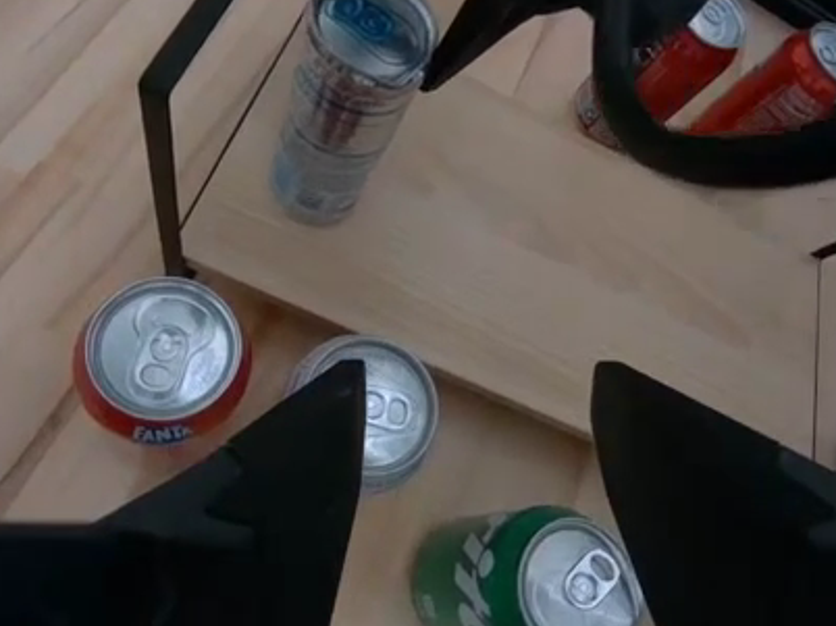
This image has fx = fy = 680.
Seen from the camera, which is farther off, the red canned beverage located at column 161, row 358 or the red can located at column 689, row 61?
red can
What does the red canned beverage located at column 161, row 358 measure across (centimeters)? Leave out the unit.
5.9
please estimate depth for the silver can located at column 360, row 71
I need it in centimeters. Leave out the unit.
25.4
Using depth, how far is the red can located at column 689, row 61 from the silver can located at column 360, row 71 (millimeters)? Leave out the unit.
273
